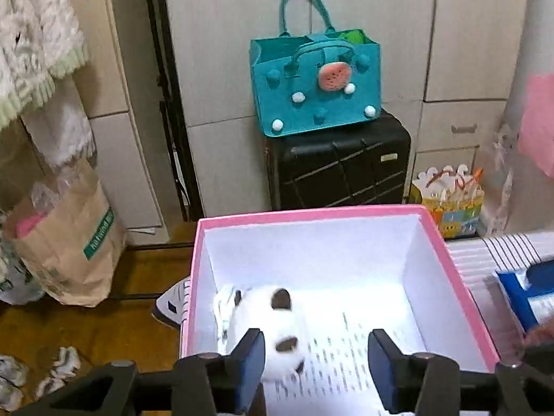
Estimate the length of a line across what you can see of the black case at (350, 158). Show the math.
Actual size ≈ 36.9 cm
Edges: (267, 164), (409, 155)
Apparent size = sqrt((409 - 267)^2 + (164 - 155)^2) = 142 px
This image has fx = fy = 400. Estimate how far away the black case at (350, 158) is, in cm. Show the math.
Distance from the camera = focal length * actual size / apparent size = 400 * 36.9 / 142 = 103.9 cm
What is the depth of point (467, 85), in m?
1.14
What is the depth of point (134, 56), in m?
1.01
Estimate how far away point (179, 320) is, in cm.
48.0
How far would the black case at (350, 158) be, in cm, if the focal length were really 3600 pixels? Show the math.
Distance from the camera = focal length * actual size / apparent size = 3600 * 36.9 / 142 = 935.5 cm
